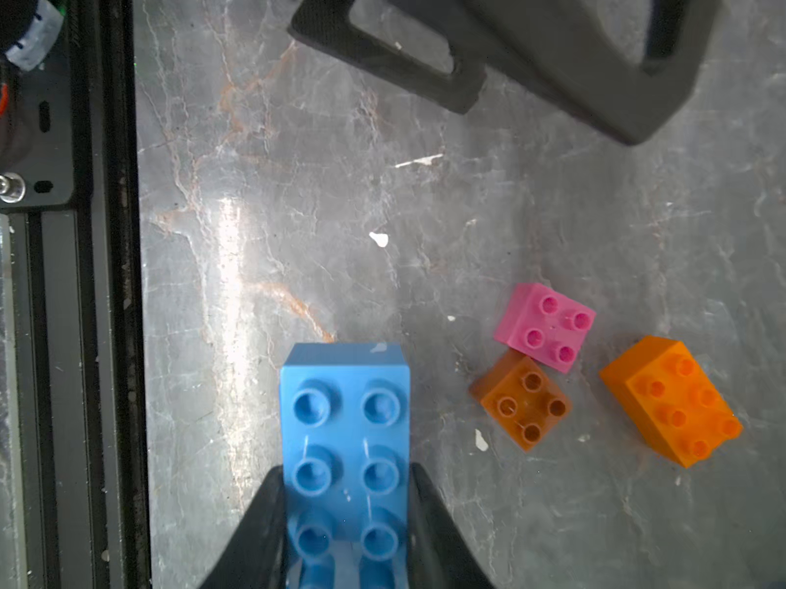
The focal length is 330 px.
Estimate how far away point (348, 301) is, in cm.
18.2
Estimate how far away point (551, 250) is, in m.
0.176
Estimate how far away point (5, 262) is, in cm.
18.7
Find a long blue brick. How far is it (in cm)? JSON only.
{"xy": [343, 403], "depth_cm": 7.8}
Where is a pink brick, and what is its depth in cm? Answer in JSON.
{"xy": [546, 326], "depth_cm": 15.9}
